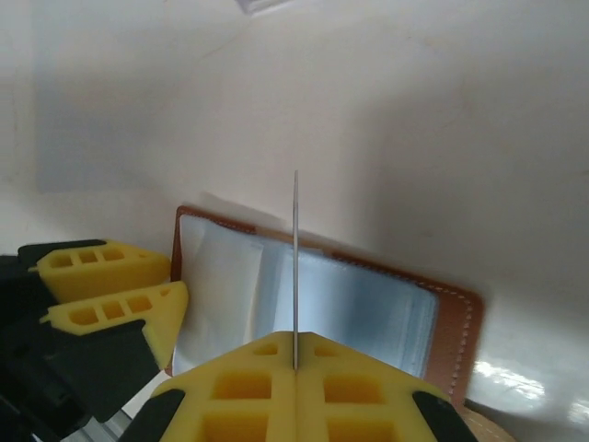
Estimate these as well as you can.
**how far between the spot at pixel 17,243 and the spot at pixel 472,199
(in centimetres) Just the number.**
43.3

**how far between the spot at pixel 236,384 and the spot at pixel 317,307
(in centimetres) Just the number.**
8.1

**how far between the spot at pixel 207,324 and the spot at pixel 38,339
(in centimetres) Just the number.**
7.7

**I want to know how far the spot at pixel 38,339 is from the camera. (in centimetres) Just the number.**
13.7

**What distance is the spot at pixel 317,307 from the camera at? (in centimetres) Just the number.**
14.9

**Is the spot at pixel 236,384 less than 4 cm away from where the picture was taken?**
No.

